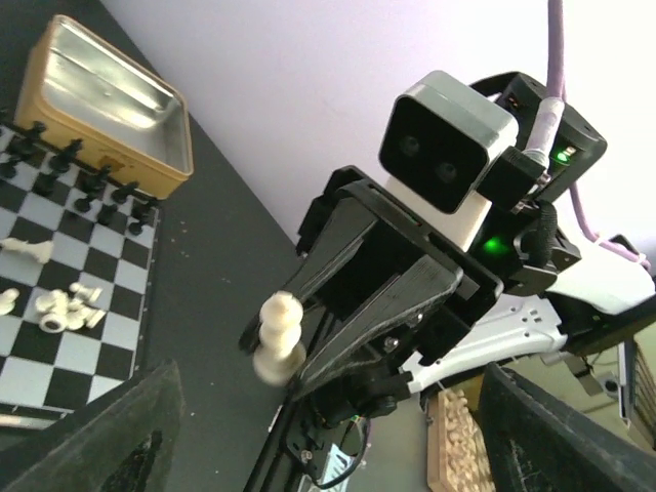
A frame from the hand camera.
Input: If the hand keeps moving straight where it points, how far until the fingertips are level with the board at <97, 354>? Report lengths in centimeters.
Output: about 19.6cm
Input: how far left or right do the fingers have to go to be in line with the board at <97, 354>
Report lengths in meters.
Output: left: 0.204m
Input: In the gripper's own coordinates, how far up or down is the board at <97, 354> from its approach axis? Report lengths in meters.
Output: down: 0.160m
